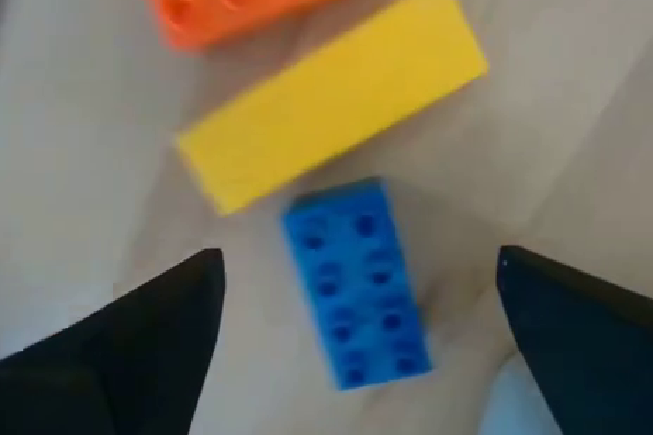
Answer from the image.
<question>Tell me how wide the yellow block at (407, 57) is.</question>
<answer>0.9 inches</answer>
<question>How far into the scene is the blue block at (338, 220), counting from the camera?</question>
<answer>4.9 inches</answer>
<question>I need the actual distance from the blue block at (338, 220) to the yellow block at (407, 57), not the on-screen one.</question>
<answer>1.8 inches</answer>
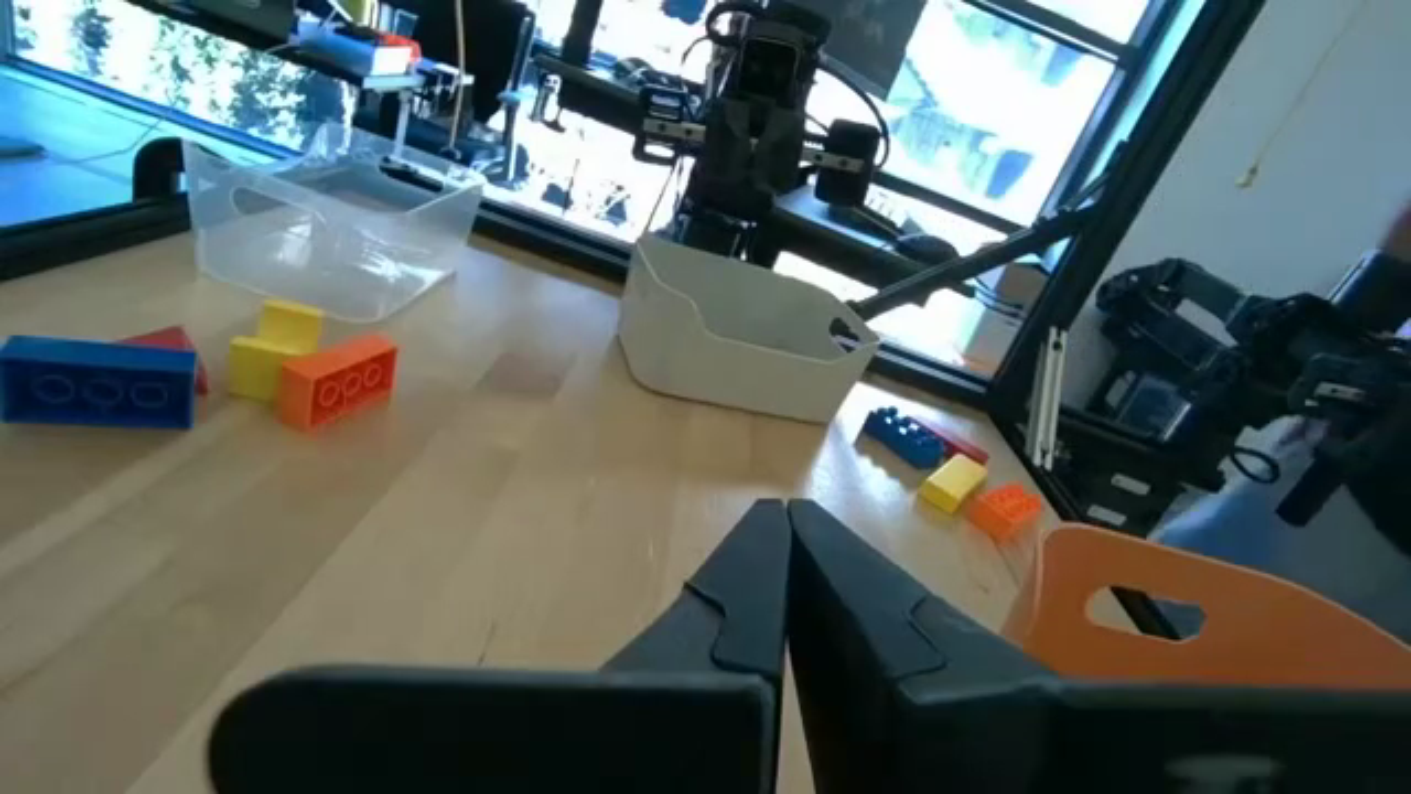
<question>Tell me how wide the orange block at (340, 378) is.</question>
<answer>1.4 inches</answer>
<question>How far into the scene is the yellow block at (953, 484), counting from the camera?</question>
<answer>21.8 inches</answer>
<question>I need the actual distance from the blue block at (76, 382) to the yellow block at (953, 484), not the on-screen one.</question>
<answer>21.0 inches</answer>
